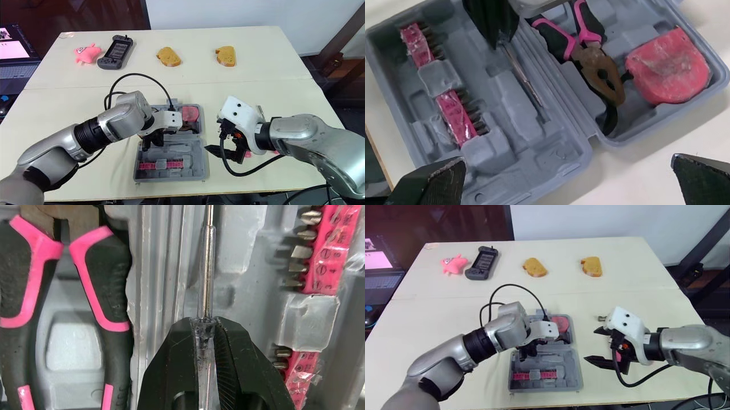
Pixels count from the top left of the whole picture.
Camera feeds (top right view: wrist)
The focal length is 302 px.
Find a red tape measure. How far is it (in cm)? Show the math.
Location: (667, 63)
Edge pixels: (637, 88), (700, 52)
Apparent size = sqrt((700 - 637)**2 + (88 - 52)**2) = 73 px
Actual size ~ 5.9 cm
Depth = focal length * actual size / apparent size = 302 * 5.9 / 73 = 24.4 cm
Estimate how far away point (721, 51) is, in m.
0.258
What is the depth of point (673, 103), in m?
0.229
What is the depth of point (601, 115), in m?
0.236
